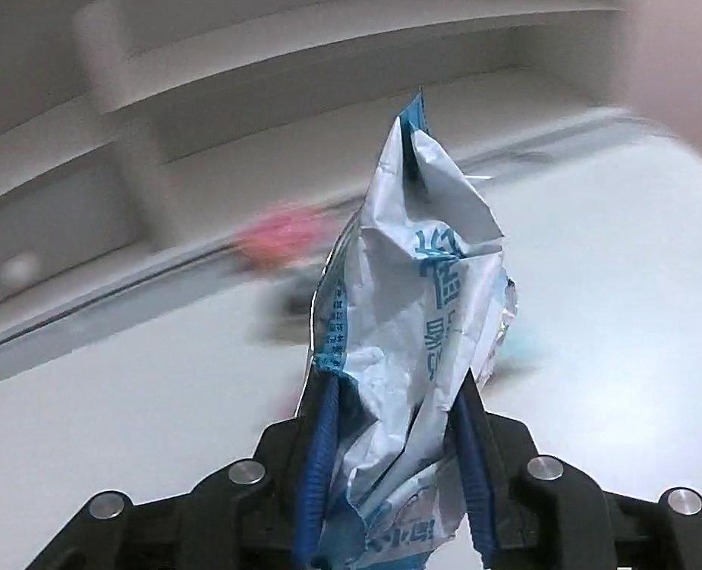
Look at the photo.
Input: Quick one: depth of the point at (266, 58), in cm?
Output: 29.4 cm
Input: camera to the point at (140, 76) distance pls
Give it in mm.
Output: 315 mm
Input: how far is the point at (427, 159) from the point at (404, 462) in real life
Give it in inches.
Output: 3.3 in
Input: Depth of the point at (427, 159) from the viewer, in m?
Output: 0.132 m
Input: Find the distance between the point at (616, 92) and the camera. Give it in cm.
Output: 44.1 cm
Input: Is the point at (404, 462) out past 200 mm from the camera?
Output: No
